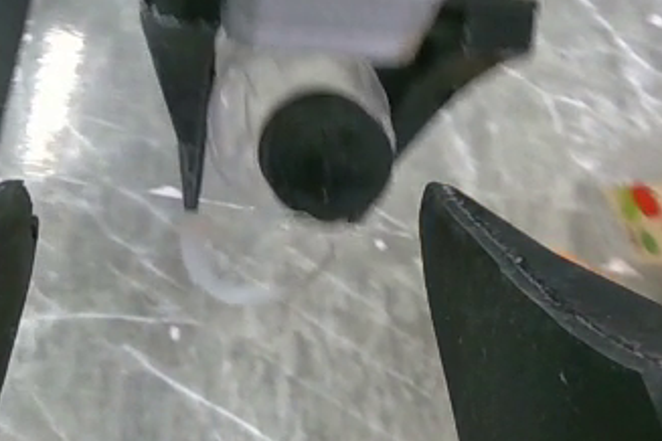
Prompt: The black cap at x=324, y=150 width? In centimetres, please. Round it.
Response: 3

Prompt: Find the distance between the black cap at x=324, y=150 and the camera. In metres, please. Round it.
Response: 0.18

